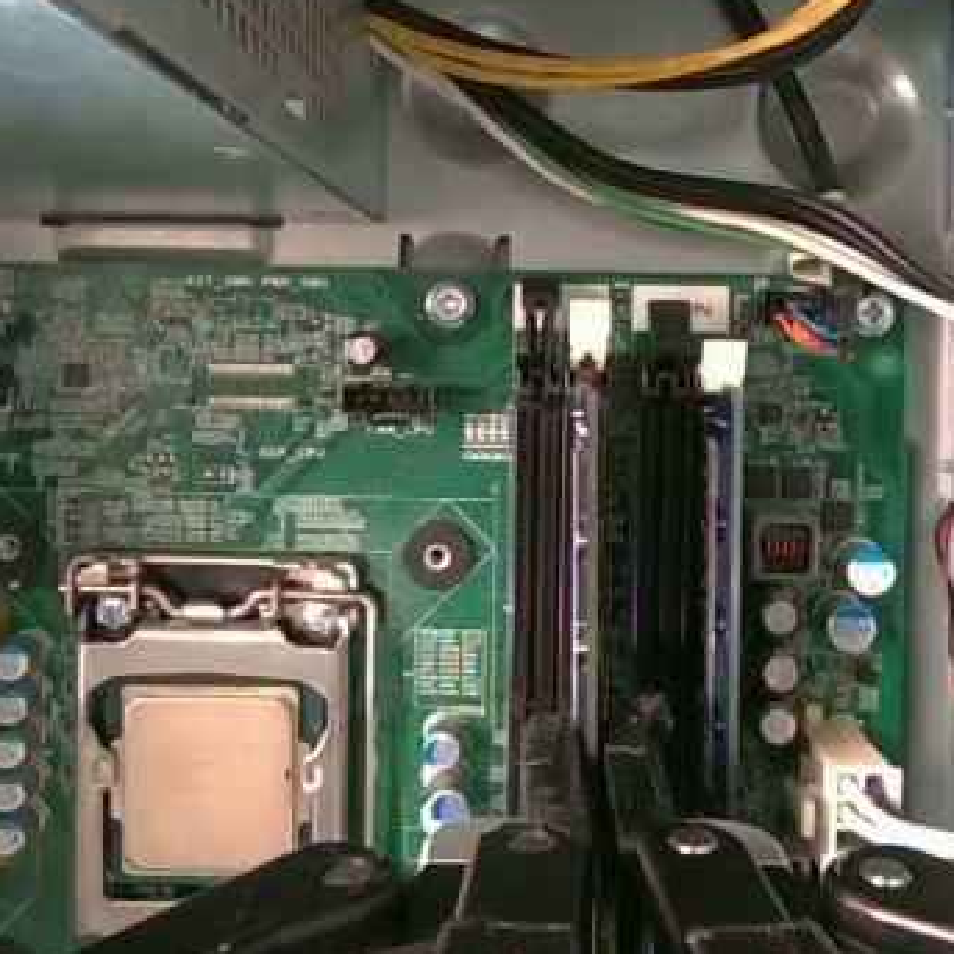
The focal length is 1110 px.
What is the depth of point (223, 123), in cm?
10.6
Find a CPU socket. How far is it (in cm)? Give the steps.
Pixel: (207, 769)
Endpoints: (75, 747), (373, 737)
Apparent size = sqrt((373 - 75)^2 + (747 - 737)^2) = 298 px
Physical size: about 5.0 cm
Depth = focal length * physical size / apparent size = 1110 * 5.0 / 298 = 18.6 cm
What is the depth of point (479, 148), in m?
0.199
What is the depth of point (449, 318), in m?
0.190
